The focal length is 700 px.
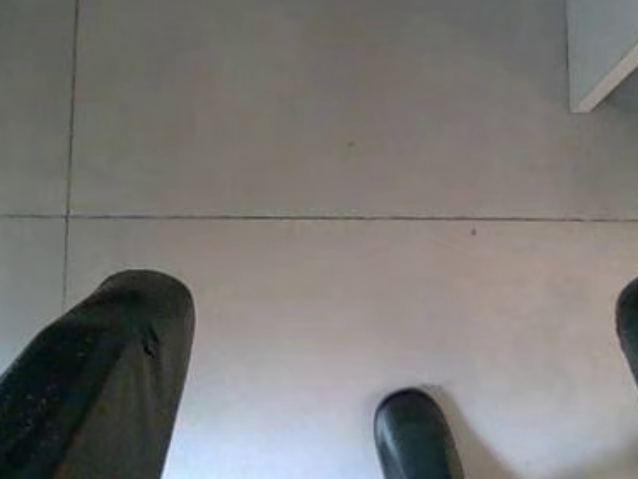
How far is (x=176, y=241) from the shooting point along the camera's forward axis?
0.647 meters

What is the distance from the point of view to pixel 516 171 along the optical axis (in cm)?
64.1

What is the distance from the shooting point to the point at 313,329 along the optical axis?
0.636 meters

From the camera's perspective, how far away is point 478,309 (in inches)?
24.81

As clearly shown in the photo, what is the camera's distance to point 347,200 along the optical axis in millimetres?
644

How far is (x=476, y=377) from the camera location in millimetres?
627

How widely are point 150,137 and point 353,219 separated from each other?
0.662 feet

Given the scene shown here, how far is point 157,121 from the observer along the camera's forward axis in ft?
2.155

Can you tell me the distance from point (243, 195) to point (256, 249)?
5.2 cm

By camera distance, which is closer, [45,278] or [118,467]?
[118,467]

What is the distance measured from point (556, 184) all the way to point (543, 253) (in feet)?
0.216

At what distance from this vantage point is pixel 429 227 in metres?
0.639

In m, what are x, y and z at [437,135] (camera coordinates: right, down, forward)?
(0.111, -0.097, 0.646)

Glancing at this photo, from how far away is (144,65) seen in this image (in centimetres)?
66.2

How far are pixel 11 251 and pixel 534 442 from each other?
50.8 cm

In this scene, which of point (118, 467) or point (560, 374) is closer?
point (118, 467)

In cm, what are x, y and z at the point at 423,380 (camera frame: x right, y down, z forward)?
(9.6, 13.0, 63.0)

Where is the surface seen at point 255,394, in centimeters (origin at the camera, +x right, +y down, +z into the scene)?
(-5.8, 14.1, 63.4)

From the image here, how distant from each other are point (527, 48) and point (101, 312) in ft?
2.099

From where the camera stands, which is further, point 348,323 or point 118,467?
point 348,323

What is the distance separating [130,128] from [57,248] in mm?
128
